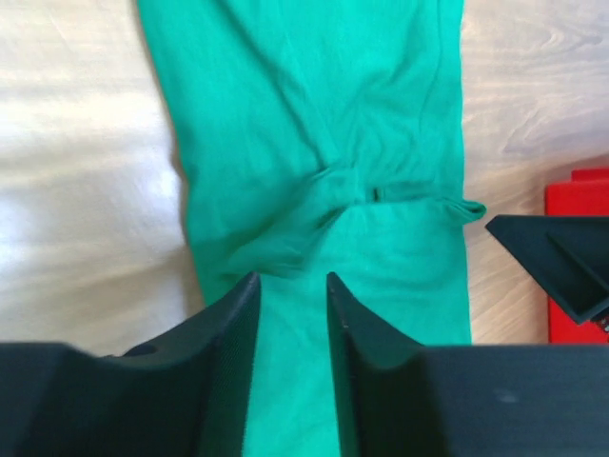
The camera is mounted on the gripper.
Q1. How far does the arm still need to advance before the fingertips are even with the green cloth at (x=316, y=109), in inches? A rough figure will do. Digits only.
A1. 5

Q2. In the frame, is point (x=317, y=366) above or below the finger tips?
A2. below

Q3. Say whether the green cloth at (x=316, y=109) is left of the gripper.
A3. no

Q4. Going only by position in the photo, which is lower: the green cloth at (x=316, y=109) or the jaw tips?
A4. the jaw tips

